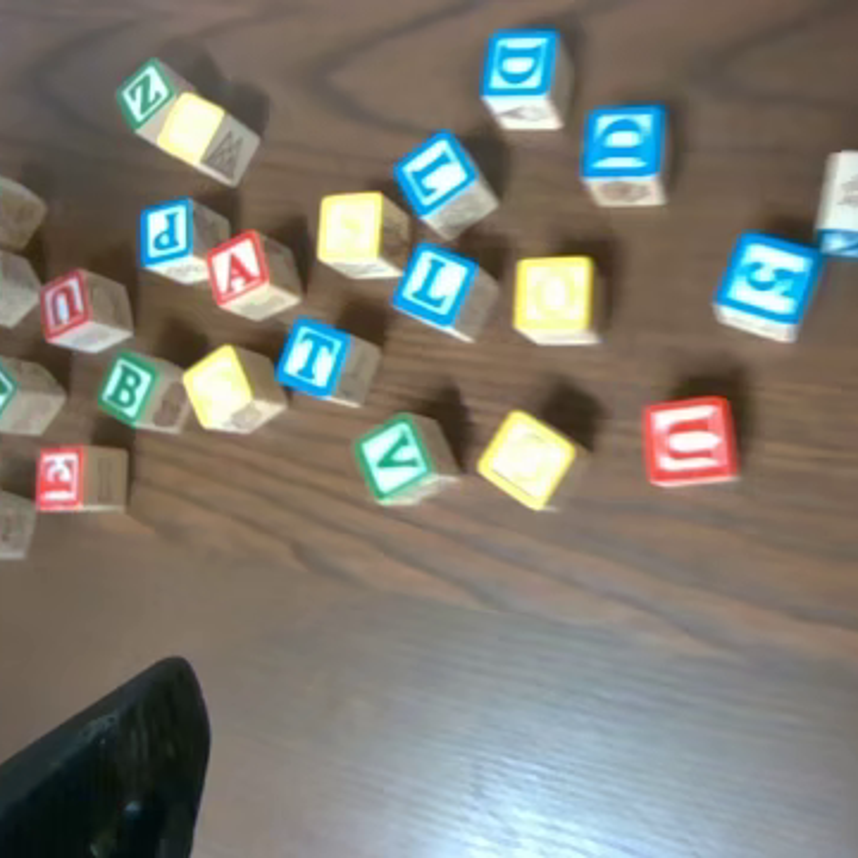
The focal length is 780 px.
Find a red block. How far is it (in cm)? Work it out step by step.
Location: (687, 427)
Endpoints: (645, 446), (733, 437)
Apparent size = √((733 − 645)² + (446 − 437)²) = 88 px
Actual size ≈ 3.2 cm
Distance = focal length × actual size ÷ apparent size = 780 × 3.2 ÷ 88 = 28.4 cm
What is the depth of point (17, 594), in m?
0.417
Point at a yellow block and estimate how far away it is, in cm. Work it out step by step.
Location: (527, 456)
Endpoints: (495, 440), (560, 480)
Apparent size = √((560 − 495)² + (480 − 440)²) = 76 px
Actual size ≈ 3.1 cm
Distance = focal length × actual size ÷ apparent size = 780 × 3.1 ÷ 76 = 31.8 cm
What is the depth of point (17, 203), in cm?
42.8
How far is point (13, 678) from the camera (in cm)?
41.1
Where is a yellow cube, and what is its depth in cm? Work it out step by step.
Location: (554, 282)
Endpoints: (515, 301), (594, 301)
Apparent size = 594 − 515 = 79 px
Actual size ≈ 3.3 cm
Distance = focal length × actual size ÷ apparent size = 780 × 3.3 ÷ 79 = 32.6 cm
